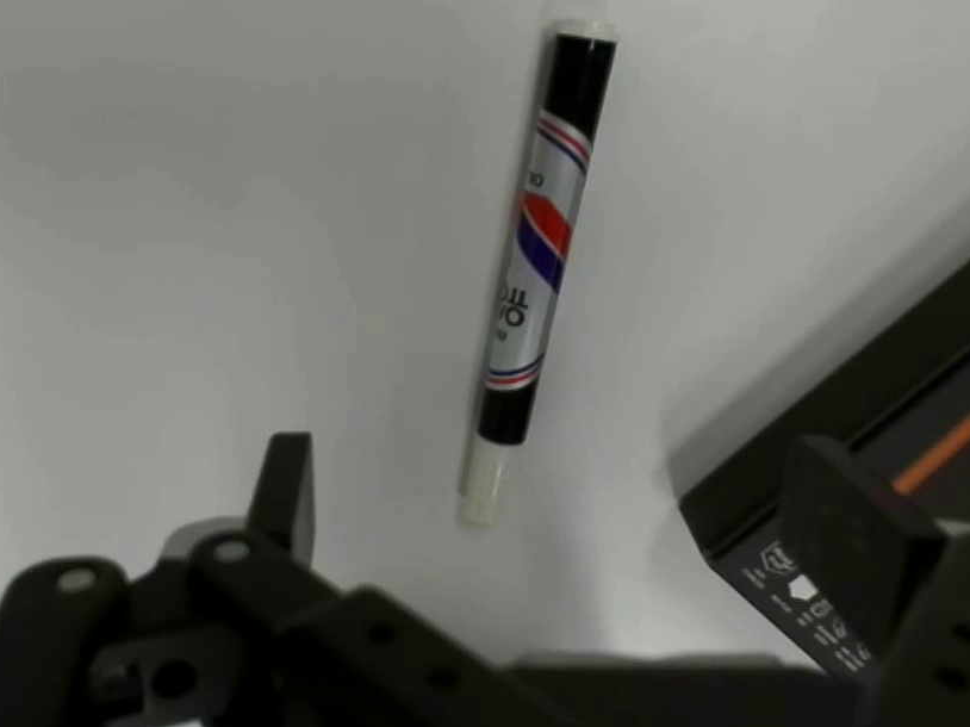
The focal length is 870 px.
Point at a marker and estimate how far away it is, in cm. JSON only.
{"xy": [583, 38], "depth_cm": 21.7}
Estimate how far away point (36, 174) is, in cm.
25.2
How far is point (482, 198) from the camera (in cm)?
24.4
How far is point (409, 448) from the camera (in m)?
0.275
